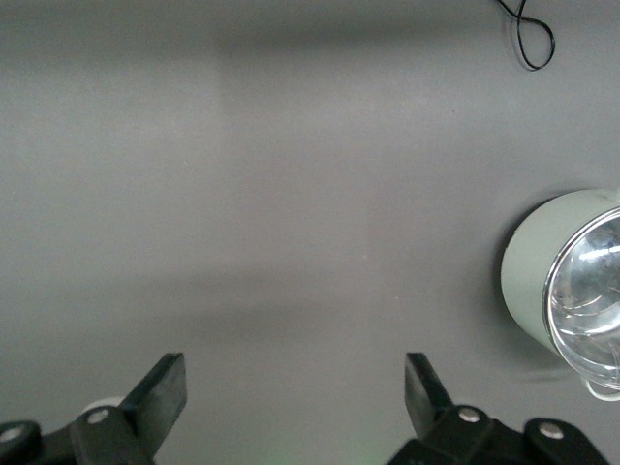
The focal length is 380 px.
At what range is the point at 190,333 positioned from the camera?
0.62 meters

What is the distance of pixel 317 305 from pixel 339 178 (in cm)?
20.5

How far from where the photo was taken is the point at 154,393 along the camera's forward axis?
0.407 ft

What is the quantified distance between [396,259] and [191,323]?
34.9cm

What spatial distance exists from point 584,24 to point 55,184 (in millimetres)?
806

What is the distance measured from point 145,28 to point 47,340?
0.52 metres

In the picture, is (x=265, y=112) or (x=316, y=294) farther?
(x=316, y=294)

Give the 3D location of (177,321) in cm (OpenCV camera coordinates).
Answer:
(-22.1, 14.3, 61.3)

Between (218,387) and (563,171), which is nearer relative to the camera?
(563,171)

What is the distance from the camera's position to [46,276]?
1.972ft

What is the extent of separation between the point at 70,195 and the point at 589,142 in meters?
0.79

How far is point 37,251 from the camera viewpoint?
593 mm

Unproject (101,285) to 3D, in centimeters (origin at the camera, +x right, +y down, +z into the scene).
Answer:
(-34.2, 8.3, 60.3)

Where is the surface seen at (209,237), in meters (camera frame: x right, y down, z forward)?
(-0.160, 0.006, 0.585)

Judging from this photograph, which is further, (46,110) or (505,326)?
(505,326)

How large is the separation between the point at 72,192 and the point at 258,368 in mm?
407

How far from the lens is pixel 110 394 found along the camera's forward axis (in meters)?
0.64

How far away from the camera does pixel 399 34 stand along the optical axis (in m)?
0.52

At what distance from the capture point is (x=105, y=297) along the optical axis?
0.61 m

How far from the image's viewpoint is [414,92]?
539 mm

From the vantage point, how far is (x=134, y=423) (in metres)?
0.12
